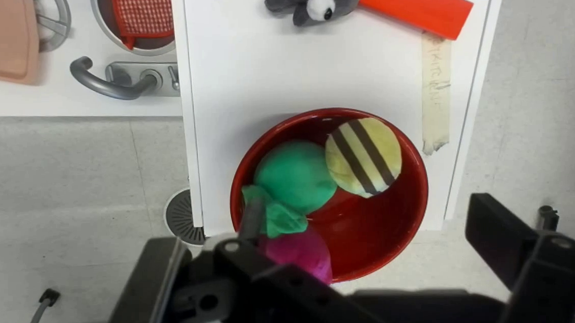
[INFO] the glossy red bowl at (373, 236) range from camera: 340 millimeters
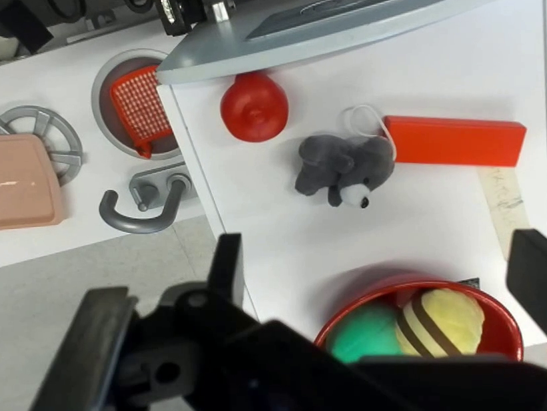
[INFO] the green toy at (364, 333) range from camera: 350 millimeters
